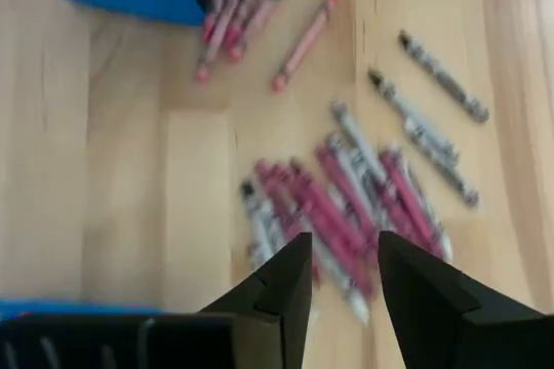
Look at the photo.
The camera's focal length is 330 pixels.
Quick one: in the hand's frame, is the pink crayon at (318, 25) up or down from the tool line, and how far? Reply in plain English. 8 cm up relative to the gripper axis.
Which way is the pink crayon at (318, 25) from the fingertips, left or right, and how far? Reply in plain English. Around 1 cm left.
Identify whether the grey crayon at (474, 107) is left or right of the gripper in the image. Reply in plain English. Pretty sure it's right.
How far must the jaws travel forward to reach the level of the grey crayon at (474, 107)? Reply in plain English. About 16 cm, forward only.
How far must you still advance to be level with the pink crayon at (318, 25)? Reply in plain English. I'd say 18 cm.
camera view, up or down, to get the fingers pointed at the grey crayon at (474, 107)
Reply in plain English. It has to go up to point at the grey crayon at (474, 107).
